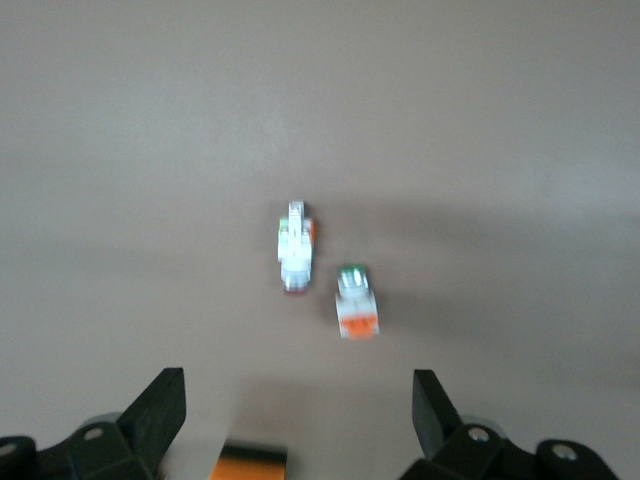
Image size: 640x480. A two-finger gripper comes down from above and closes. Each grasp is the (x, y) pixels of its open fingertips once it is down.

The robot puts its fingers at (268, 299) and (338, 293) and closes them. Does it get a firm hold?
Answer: No

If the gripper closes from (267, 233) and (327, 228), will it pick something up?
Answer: Yes

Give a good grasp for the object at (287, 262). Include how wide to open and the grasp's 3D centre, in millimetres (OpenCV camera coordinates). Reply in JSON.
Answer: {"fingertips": [[272, 249], [323, 249]], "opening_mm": 50, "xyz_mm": [-24, 5, 374]}

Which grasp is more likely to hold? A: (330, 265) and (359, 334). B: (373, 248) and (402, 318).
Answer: A

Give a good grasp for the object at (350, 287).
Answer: [[325, 299], [384, 294]]

